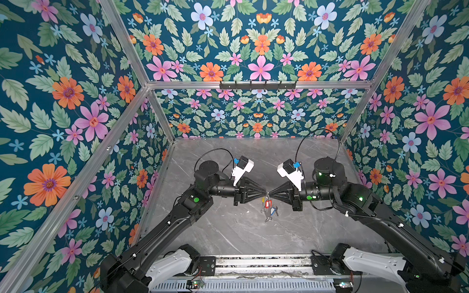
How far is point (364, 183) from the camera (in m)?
1.053
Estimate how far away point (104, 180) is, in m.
0.709
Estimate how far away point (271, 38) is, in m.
0.786
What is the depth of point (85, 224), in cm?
62.6
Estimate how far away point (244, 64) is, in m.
0.880
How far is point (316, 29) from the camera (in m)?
0.766
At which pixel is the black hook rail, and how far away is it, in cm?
(250, 87), 93.5 cm
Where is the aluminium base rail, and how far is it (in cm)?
(288, 266), 76.3 cm
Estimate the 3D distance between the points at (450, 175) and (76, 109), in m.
1.278
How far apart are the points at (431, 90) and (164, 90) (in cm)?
119.3
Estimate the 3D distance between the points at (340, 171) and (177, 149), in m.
1.018
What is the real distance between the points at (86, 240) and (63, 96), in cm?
48.7
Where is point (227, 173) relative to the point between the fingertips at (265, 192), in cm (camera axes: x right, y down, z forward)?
-12.4, -6.2, -2.0
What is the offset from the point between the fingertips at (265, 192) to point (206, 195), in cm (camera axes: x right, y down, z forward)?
-18.3, 0.0, -4.5
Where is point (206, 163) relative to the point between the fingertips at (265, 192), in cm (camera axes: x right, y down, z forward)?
-18.2, -9.7, -5.3
